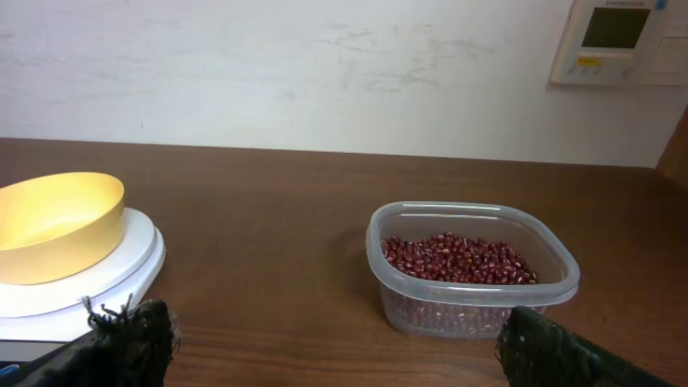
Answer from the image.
Question: Let me know the depth of the spot at pixel (61, 82). I need it in mm.
Answer: 579 millimeters

Question: Compared with the spot at pixel (535, 371), is the spot at pixel (260, 38) farther from the camera? (Y/N)
Answer: Y

Question: Report the depth value at the spot at pixel (584, 147). I need it in mm.
Answer: 617 millimeters

Question: Which is the closer of the two, the spot at pixel (172, 316) or the spot at pixel (247, 238)?
Answer: the spot at pixel (172, 316)

Question: Guess how far the spot at pixel (132, 245) is from the lens. I need it in mm.
Answer: 321 millimeters

Question: If you stretched a string from the spot at pixel (260, 38) straight to the spot at pixel (132, 245), how long would it be (mm)?
Answer: 367 millimeters

